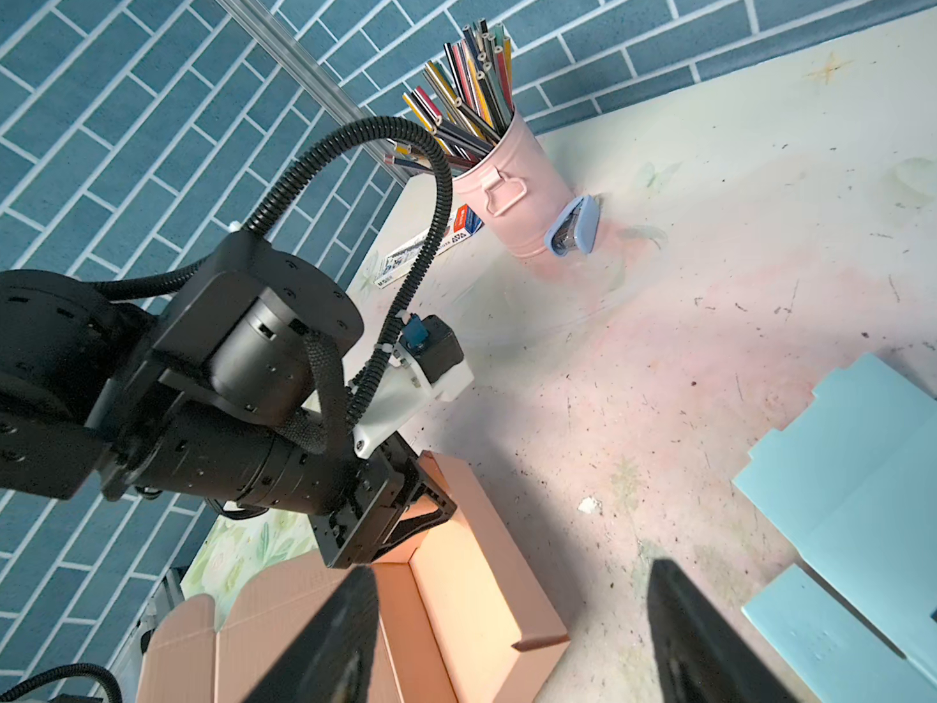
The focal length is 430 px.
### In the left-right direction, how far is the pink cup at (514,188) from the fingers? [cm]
1.4 right

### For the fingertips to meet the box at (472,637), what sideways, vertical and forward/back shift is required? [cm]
2.1 left, 21.0 down and 11.2 forward

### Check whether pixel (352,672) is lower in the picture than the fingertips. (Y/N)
Y

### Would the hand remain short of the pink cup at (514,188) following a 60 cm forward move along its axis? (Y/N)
N

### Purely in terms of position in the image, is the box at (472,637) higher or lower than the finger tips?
lower

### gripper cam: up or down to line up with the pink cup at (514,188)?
up

